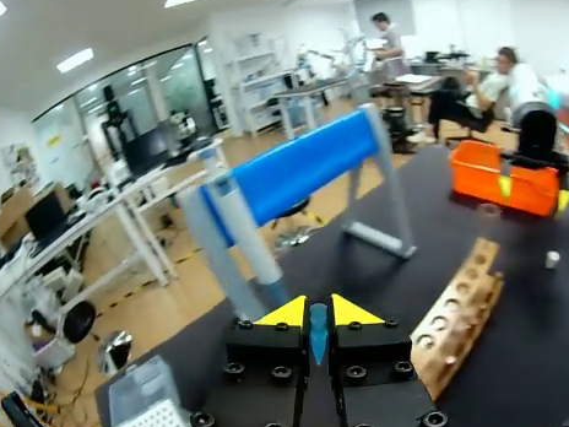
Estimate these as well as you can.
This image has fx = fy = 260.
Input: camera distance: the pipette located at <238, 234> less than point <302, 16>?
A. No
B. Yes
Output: B. Yes
